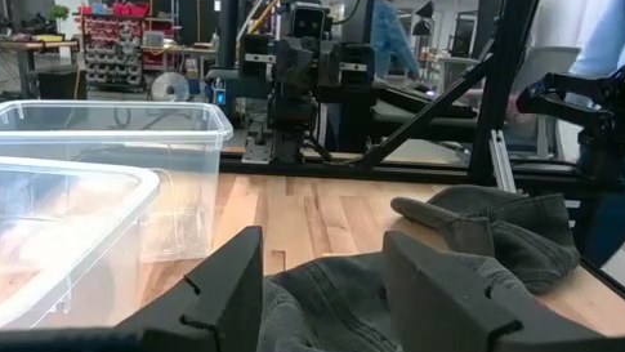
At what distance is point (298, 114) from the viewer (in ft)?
2.07

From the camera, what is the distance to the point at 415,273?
0.09m

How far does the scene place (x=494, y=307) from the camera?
68 millimetres

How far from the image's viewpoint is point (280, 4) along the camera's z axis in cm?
54.7

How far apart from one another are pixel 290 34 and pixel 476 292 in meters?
0.52

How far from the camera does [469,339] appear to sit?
0.07 m

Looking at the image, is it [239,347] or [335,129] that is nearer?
[239,347]

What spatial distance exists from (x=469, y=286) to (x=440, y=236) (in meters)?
0.44

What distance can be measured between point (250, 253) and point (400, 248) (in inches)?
1.34

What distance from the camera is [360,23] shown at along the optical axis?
2.081ft

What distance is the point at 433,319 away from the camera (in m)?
0.08

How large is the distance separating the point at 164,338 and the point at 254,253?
0.160 feet

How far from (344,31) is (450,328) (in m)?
0.63

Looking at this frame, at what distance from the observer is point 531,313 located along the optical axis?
0.218ft

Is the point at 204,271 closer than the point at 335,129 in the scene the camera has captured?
Yes

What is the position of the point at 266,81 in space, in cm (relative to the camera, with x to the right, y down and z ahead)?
(-7.0, -13.9, 61.7)

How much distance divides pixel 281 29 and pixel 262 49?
0.05 metres

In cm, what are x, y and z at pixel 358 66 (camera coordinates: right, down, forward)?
(6.6, -15.8, 60.8)

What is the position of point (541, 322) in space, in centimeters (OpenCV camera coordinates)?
(3.4, 2.2, 6.4)

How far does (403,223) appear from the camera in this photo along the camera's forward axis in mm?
519
